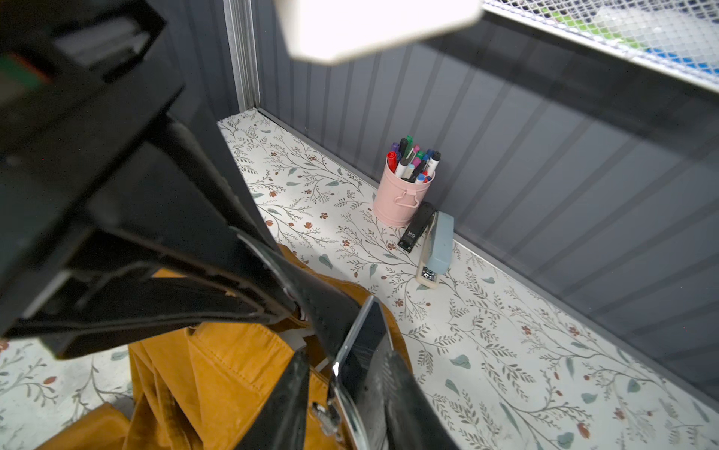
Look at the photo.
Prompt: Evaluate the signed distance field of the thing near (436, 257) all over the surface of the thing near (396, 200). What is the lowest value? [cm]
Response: 3.8

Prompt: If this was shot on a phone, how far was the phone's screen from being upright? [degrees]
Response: 48

